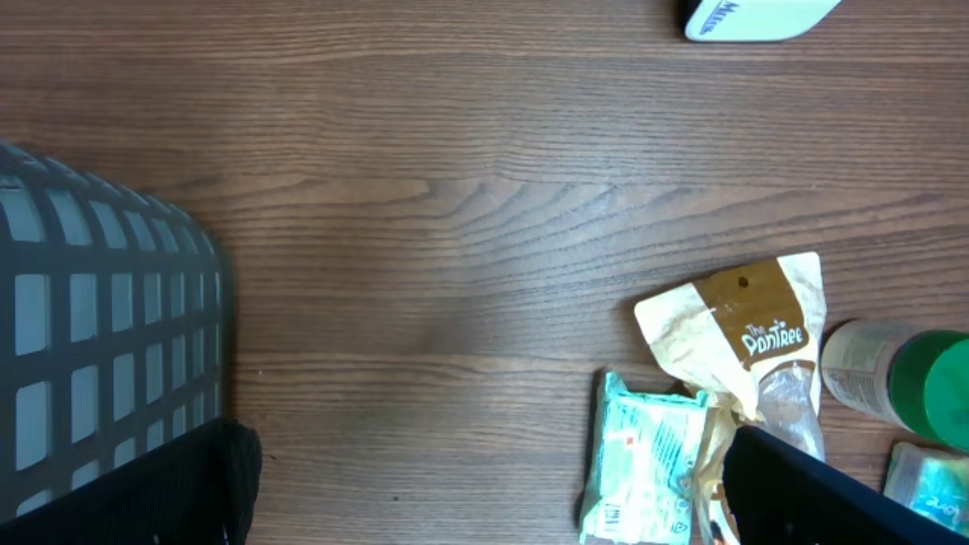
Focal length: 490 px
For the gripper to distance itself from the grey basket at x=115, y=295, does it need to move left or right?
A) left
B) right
B

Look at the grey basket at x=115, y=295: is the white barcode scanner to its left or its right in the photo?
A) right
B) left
A

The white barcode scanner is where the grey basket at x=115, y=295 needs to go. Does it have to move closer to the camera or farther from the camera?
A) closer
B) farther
B

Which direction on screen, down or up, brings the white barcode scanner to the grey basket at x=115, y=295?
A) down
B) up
A

